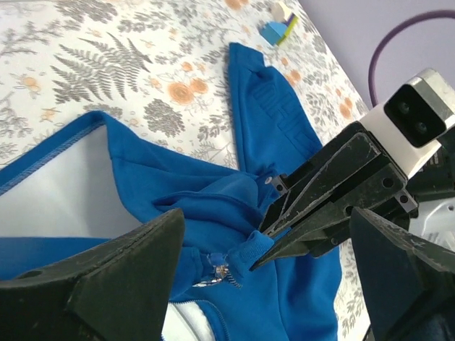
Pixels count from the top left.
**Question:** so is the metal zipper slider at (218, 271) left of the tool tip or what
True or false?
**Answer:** True.

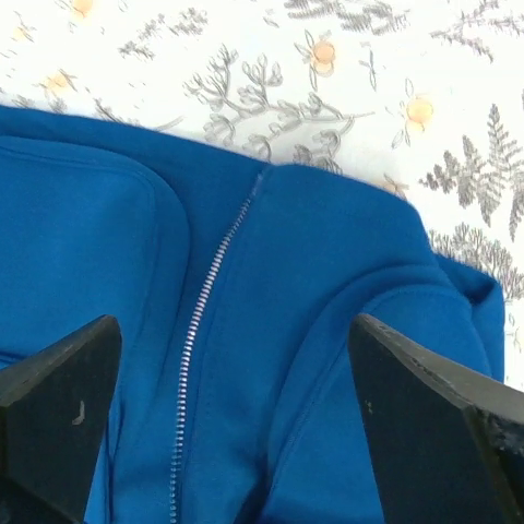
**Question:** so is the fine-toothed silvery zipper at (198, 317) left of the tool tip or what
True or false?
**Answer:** True.

